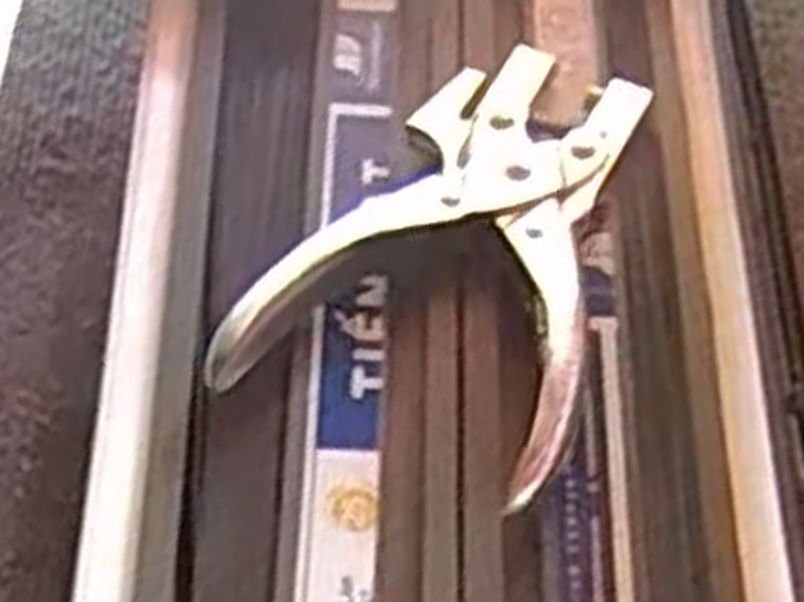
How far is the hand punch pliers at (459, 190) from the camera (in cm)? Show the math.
Edge pixels: (204, 384), (650, 93)
Physical size parallel to the image plane ≈ 15.7 cm
Apparent size = sqrt((650 - 204)^2 + (384 - 93)^2) = 533 px
Focal length ≈ 1470 px
Distance from the camera = focal length * physical size / apparent size = 1470 * 15.7 / 533 = 43.3 cm
